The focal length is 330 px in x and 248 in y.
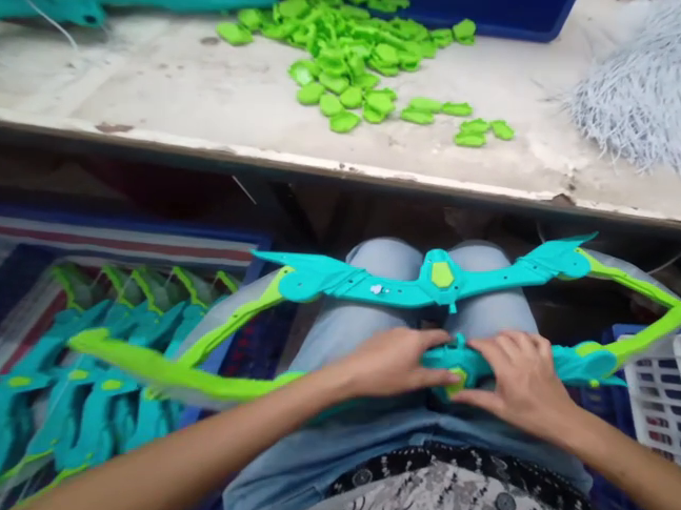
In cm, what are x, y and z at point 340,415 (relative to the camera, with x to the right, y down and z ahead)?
(0.3, 21.7, 37.1)

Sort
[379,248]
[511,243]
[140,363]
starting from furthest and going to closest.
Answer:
[511,243], [379,248], [140,363]

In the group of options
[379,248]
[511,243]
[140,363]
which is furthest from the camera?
[511,243]

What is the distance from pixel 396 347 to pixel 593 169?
14.48 inches

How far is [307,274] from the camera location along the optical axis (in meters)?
0.409

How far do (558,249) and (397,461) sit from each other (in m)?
0.339

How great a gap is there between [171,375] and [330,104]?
39.1 cm

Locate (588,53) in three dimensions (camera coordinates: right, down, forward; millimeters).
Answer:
(392, -440, 437)

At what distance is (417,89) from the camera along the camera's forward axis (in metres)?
0.414

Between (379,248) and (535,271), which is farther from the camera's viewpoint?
(379,248)

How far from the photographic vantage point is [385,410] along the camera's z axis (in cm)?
36.5

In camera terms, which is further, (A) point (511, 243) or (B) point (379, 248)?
(A) point (511, 243)

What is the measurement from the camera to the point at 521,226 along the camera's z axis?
669 millimetres

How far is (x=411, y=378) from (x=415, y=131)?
353 millimetres

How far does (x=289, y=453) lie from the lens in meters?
0.376

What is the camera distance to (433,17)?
0.469m

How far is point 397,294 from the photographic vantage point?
38.1 cm

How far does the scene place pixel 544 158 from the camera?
35.8 centimetres

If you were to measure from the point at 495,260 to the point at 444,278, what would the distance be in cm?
9.4

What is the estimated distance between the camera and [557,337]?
1182 mm

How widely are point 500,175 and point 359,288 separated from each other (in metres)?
0.239

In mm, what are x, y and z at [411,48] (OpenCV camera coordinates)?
(94, -377, 443)

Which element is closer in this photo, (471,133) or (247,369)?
(471,133)
